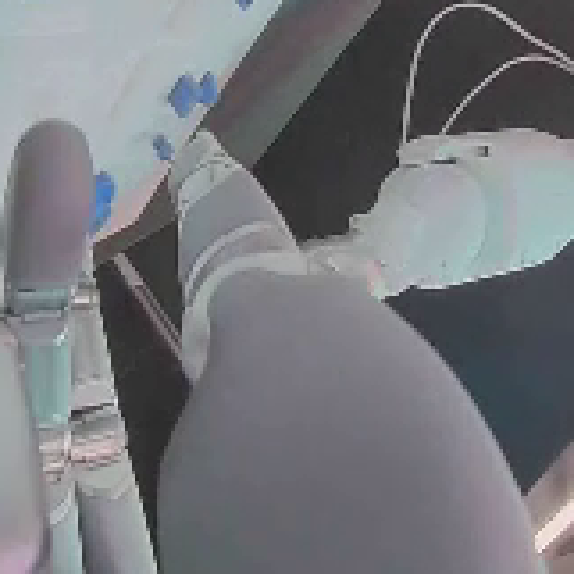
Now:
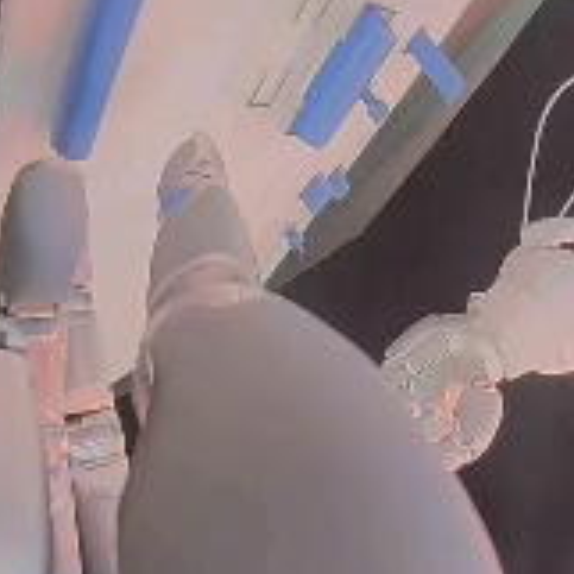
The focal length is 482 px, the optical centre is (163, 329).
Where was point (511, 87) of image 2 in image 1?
[389, 34]
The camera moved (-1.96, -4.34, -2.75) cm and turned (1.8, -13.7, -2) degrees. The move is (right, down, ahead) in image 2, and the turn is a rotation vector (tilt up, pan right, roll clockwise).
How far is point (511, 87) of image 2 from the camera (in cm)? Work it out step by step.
In image 1: (389, 34)
Lens distortion: too large to triangulate
Depth by eye: about 63.1 cm
